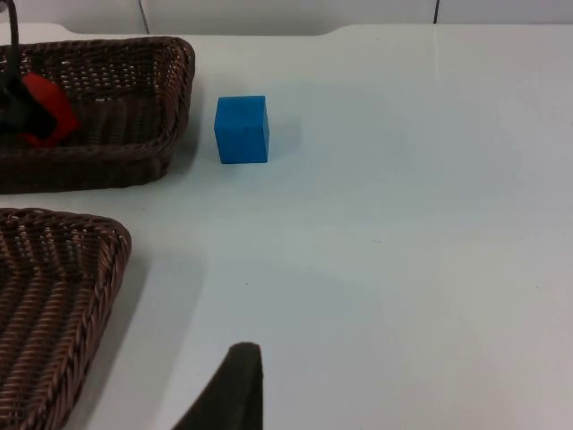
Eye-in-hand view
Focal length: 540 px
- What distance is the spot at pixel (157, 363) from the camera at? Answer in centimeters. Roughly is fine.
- The spot at pixel (157, 363) sits about 43 cm away.
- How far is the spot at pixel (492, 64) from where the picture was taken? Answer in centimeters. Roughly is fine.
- 66 cm from the camera.
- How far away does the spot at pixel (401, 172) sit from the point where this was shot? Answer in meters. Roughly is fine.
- The camera is 0.55 m from the spot at pixel (401, 172).
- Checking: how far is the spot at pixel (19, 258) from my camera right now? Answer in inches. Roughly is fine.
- Maybe 18 in.
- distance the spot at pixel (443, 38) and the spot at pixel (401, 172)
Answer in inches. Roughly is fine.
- I'd say 10 in.
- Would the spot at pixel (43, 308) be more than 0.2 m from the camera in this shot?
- Yes.
